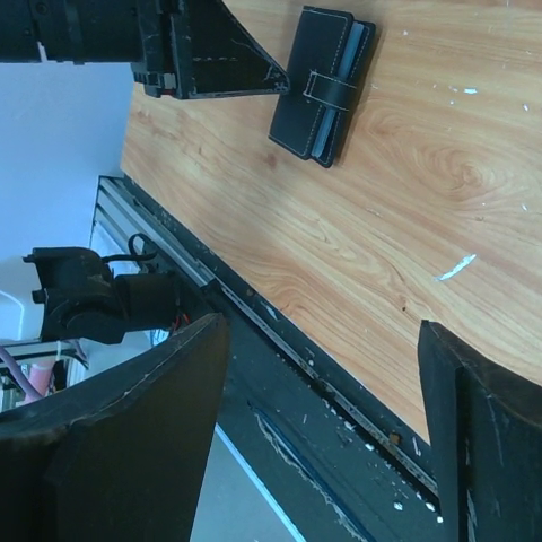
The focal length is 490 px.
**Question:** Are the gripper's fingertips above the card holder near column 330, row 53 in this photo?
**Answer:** no

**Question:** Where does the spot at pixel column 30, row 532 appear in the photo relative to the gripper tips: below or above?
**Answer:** below

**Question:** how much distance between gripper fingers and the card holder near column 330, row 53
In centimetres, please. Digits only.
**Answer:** 25.5

